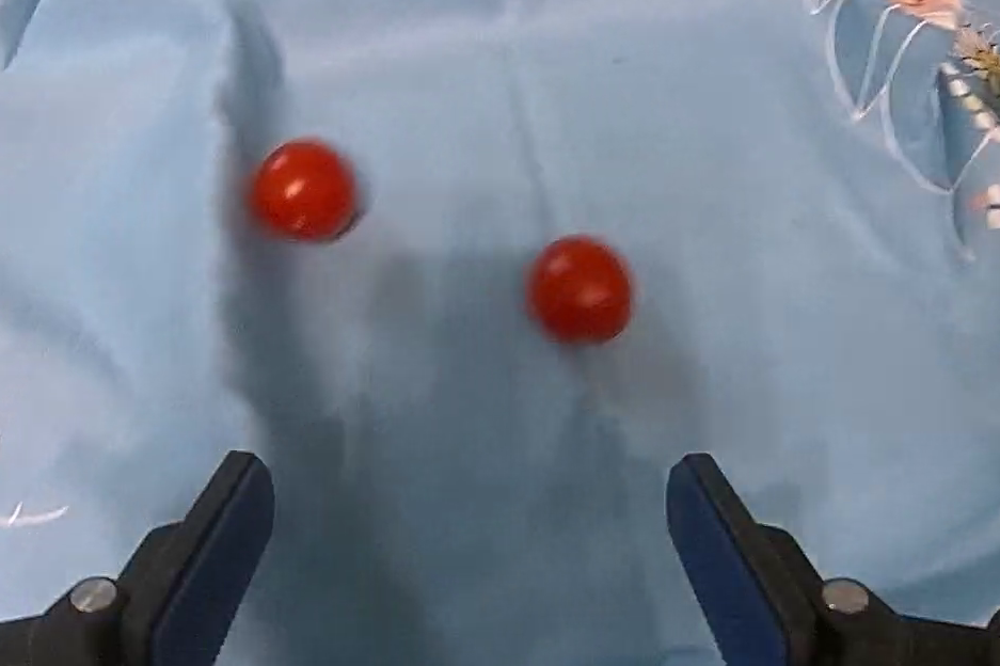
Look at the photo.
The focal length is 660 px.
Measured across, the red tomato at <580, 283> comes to 3 cm.
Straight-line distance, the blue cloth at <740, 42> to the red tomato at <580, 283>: 16 cm.
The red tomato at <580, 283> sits 17 cm from the camera.
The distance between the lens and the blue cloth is 25 cm.
